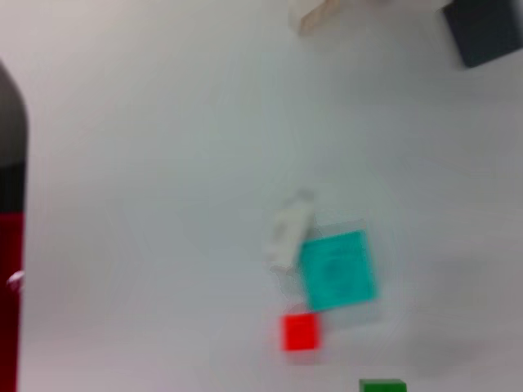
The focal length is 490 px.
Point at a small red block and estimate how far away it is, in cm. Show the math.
Position in the image: (300, 333)
Edge pixels: (281, 332), (319, 332)
Size in pixels = 319 - 281 = 38 px
Real size: about 1.8 cm
Depth = focal length * real size / size in pixels = 490 * 1.8 / 38 = 23.2 cm
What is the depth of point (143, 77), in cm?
25.6
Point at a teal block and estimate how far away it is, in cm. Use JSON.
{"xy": [336, 269], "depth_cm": 23.2}
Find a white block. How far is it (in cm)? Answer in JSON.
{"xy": [288, 232], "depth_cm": 23.3}
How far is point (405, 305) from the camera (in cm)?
23.9
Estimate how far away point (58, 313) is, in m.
0.23
